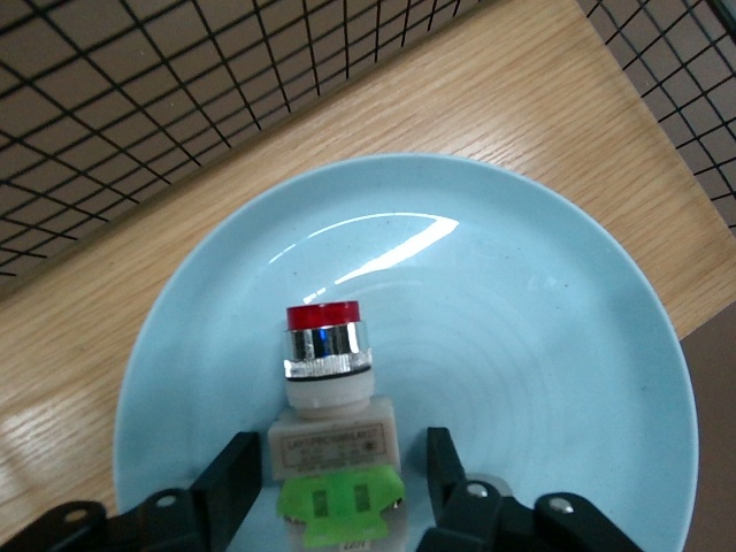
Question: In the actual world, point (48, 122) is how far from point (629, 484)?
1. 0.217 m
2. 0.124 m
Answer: 1. 0.217 m

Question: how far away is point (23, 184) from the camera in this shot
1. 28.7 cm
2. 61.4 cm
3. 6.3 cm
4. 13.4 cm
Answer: 4. 13.4 cm

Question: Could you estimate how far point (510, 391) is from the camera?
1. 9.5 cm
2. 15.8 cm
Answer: 2. 15.8 cm

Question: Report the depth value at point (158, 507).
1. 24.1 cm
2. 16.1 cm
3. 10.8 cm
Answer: 3. 10.8 cm

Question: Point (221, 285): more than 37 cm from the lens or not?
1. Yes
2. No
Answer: 2. No

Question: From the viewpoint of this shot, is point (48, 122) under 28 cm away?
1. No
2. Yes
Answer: 2. Yes

